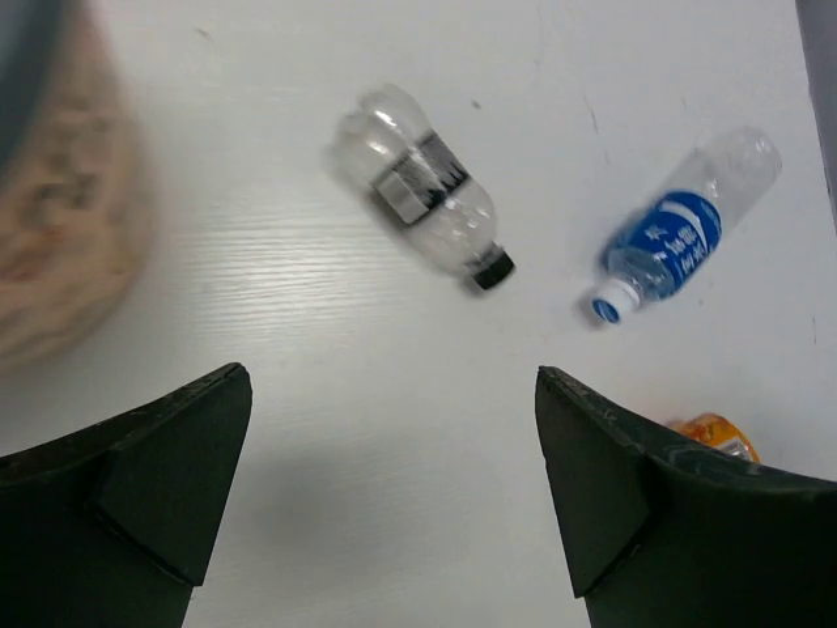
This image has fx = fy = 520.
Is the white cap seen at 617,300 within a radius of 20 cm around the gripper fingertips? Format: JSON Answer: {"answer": false}
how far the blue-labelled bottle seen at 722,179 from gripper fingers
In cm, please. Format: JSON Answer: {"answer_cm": 39.2}
